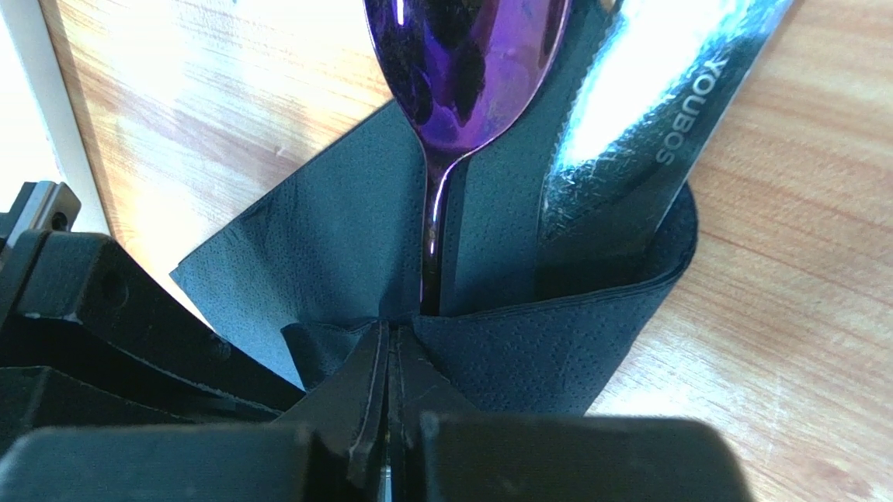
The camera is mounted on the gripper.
If the robot shifts sideways to the camera's left, does it go away from or toward the silver serrated blade?
=> away from
In the camera image, with column numbers increasing rightward, does the silver serrated blade have a larger or smaller column number than the gripper?
=> larger
